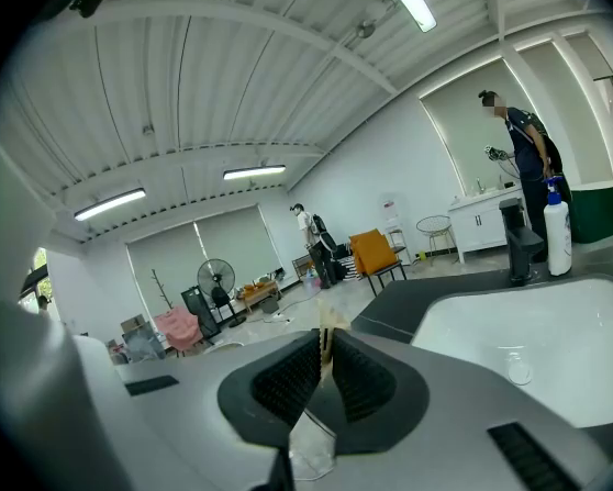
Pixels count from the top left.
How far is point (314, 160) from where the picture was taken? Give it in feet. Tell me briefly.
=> Roughly 12.6 ft.
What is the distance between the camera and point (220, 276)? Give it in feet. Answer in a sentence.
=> I'd estimate 11.3 ft.
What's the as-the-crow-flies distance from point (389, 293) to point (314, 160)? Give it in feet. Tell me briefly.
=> Estimated: 13.1 ft.
